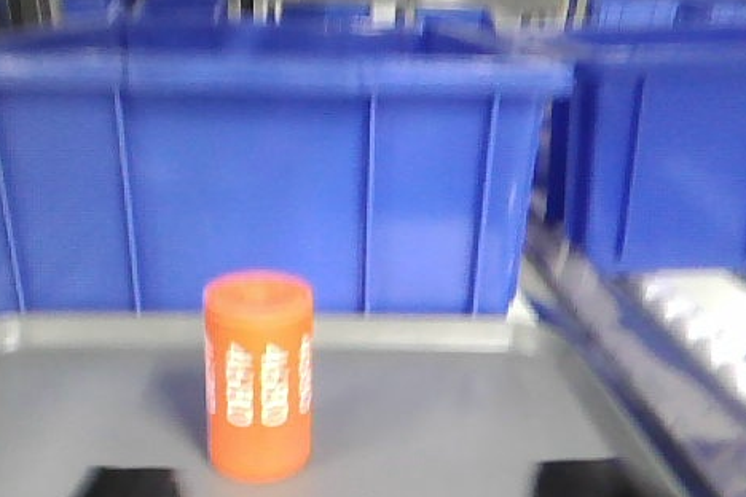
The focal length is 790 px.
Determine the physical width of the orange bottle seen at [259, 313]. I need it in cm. Looks like 4.5 centimetres.
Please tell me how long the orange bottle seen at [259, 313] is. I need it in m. 0.093 metres, roughly.
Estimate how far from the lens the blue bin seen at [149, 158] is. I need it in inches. The blue bin seen at [149, 158] sits about 17.7 inches away.
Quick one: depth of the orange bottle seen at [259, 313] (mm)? Approximately 319 millimetres.
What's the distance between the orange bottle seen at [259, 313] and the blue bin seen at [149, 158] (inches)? Approximately 6.9 inches.
